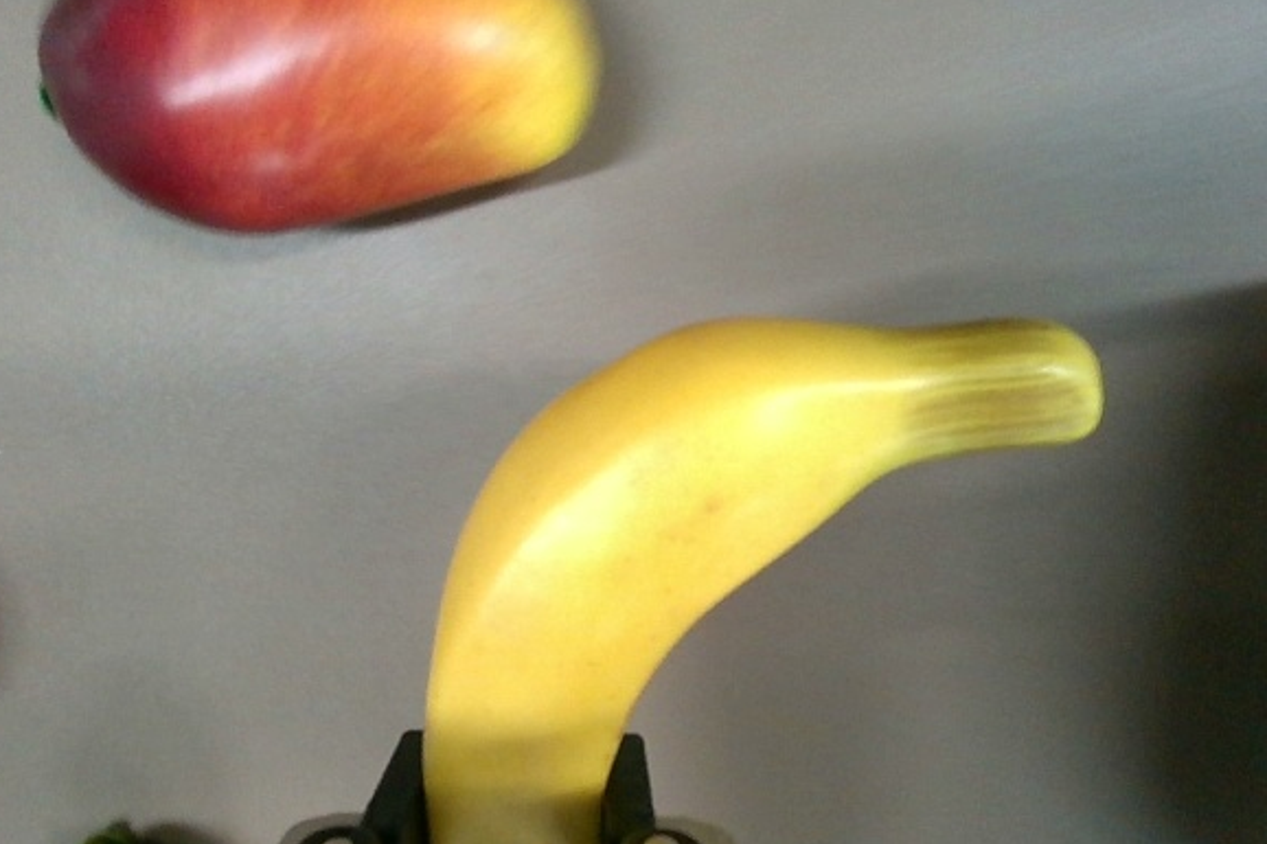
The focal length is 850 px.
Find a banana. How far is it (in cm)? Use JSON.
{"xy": [713, 446], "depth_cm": 11.6}
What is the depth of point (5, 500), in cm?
27.0
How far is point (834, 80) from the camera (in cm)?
20.1
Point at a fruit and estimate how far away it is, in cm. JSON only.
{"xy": [250, 90], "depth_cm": 16.9}
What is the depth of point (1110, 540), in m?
0.222
